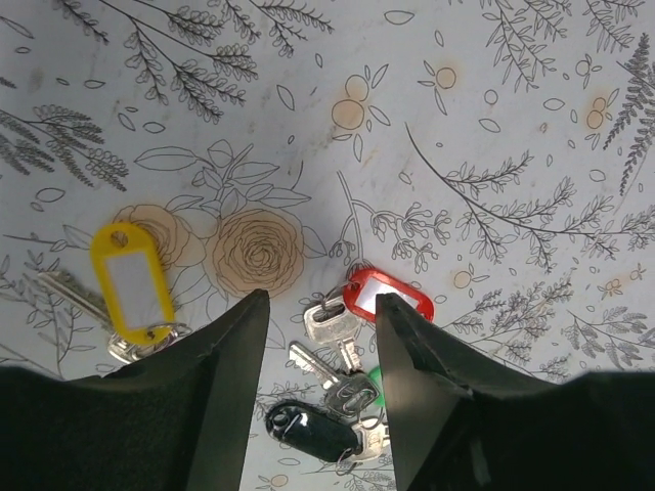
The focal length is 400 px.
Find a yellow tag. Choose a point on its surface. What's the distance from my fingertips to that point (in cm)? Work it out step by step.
Where the fingertips would meet: at (319, 300), depth ≈ 14.9 cm
Yellow tag: at (124, 251), depth ≈ 14.3 cm
Forward = object depth − fingertip depth = 14.3 − 14.9 = -0.6 cm
Right of the fingertips ≈ -7.0 cm
Down from the fingertips ≈ -1.8 cm
Total distance = √(forward² + right² + down²) = √((-0.6)² + (-7.0)² + (-1.8)²) = 7.3 cm
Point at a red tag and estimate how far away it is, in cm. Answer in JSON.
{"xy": [369, 281], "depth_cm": 17.1}
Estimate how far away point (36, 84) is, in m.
0.123
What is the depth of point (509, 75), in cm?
16.1
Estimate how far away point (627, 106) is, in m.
0.180
